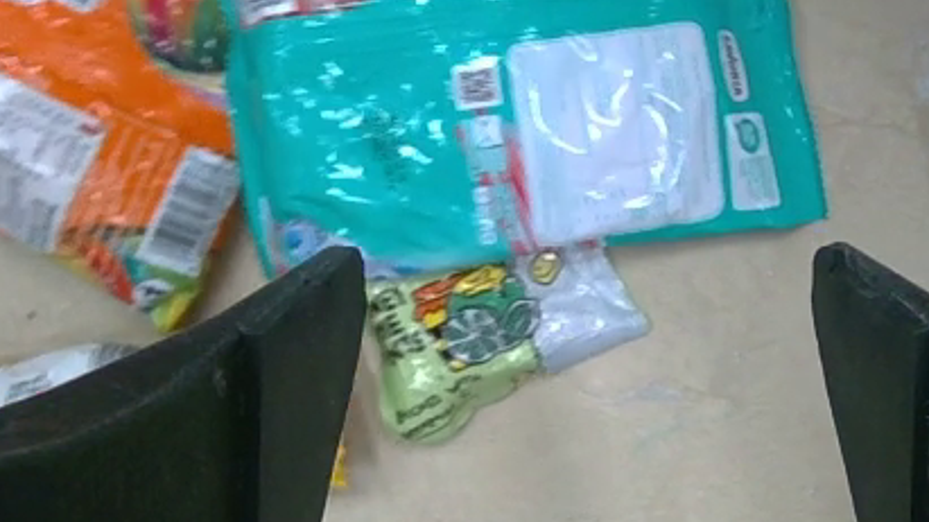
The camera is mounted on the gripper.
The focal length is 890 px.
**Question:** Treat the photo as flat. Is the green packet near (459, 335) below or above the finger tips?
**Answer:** Below

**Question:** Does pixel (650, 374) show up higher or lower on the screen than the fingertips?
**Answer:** Lower

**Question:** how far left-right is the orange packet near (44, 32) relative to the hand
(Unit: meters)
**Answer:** 0.152 m left

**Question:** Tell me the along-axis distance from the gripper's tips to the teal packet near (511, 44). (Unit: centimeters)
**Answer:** ~10.2 cm

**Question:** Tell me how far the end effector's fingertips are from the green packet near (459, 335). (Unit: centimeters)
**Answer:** ~12.3 cm

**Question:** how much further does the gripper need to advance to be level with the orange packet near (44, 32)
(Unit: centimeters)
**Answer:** ~10.2 cm

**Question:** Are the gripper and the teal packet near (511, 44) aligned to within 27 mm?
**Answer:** Nope

